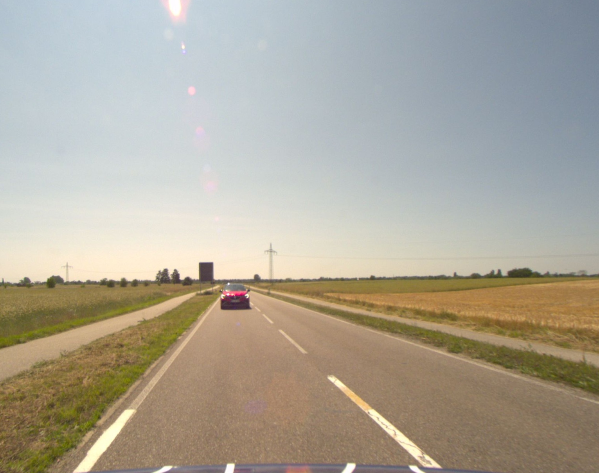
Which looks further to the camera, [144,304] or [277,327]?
[144,304]

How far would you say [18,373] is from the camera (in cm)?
669

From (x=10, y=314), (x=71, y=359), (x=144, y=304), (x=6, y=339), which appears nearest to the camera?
(x=71, y=359)

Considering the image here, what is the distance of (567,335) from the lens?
14087 millimetres

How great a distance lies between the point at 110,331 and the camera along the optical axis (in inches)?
543

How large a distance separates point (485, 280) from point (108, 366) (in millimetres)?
88384

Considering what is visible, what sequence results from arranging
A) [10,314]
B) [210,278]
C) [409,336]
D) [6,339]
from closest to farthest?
1. [409,336]
2. [6,339]
3. [10,314]
4. [210,278]

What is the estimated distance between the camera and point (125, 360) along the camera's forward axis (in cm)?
703

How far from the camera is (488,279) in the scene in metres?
88.7

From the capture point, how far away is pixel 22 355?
8.66m

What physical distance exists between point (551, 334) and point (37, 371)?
1662cm

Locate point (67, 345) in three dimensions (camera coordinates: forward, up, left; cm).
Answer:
(1028, -354, 772)

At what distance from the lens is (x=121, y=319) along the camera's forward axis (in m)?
19.2

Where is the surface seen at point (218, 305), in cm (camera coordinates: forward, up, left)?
(2520, -503, 606)

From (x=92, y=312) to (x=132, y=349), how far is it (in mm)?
14845

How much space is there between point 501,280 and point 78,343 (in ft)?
294

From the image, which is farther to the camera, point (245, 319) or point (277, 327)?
point (245, 319)

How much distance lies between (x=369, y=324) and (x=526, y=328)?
656 cm

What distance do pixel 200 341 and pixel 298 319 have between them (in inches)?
267

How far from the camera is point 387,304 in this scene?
2828 centimetres

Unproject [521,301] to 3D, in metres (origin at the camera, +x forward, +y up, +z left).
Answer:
(34.29, -5.84, -18.40)

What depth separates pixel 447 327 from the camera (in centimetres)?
1770
